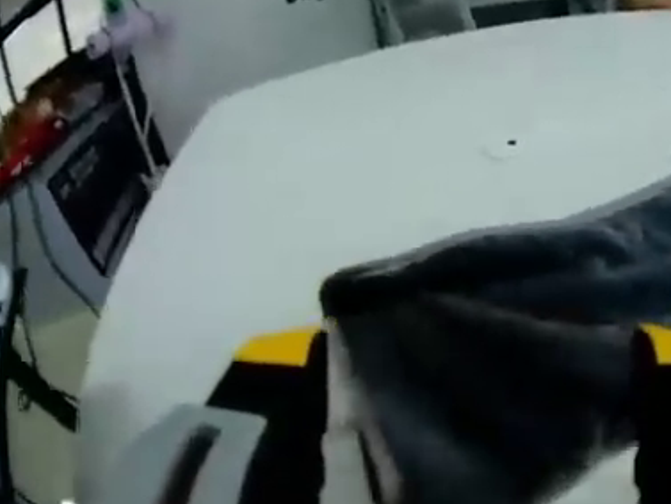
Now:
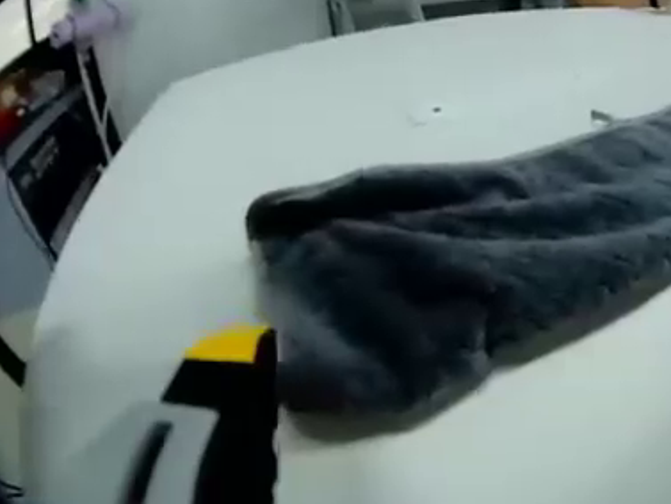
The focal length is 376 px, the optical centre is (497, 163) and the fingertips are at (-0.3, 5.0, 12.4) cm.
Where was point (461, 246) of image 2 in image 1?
[567, 325]
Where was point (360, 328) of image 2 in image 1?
[462, 425]
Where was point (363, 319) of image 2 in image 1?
[465, 414]
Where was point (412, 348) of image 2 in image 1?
[519, 446]
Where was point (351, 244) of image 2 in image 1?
[444, 326]
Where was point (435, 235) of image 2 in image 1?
[537, 313]
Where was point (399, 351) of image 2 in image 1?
[505, 450]
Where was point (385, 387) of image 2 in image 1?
[493, 492]
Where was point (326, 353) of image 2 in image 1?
[428, 456]
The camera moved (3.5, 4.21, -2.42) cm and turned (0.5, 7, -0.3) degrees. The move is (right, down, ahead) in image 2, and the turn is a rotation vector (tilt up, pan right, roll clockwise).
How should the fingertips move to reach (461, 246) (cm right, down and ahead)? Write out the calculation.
Same point in image 1: (567, 325)
Lens distortion: too large to triangulate
Depth ≈ 19.1 cm
Right of the camera = (x - centre x) * depth / focal length = (461 - 497) * 19.1 / 376 = -1.8 cm
Down from the camera = (y - centre y) * depth / focal length = (246 - 163) * 19.1 / 376 = 4.2 cm
Offset = (right, down, depth) - fingertips = (-1.8, 4.2, 19.1) - (-0.3, 5.0, 12.4) = (-1.5, -0.8, 6.7) cm
Between the fingers? no
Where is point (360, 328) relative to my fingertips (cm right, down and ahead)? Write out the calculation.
Same point in image 1: (462, 425)
Lens distortion: too large to triangulate
Depth ≈ 15.7 cm
Right of the camera ≈ -6.5 cm
Down from the camera ≈ 7.8 cm
Offset = (right, down, depth) - fingertips = (-6.5, 7.8, 15.7) - (-0.3, 5.0, 12.4) = (-6.2, 2.8, 3.3) cm
Between the fingers? no
